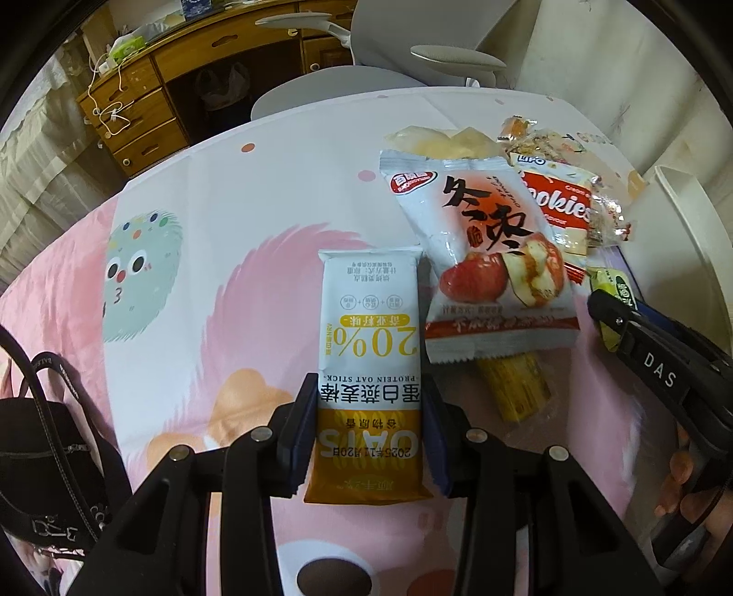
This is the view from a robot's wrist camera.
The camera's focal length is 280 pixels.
pixel of the yellow bar:
(517, 389)
line length the spot at pixel (464, 347) to the spot at pixel (592, 182):
14.9 cm
the cartoon tablecloth seen at (206, 256) farther than the spot at pixel (336, 424) by:
6.4 cm
red jujube packet pixel:
(485, 256)
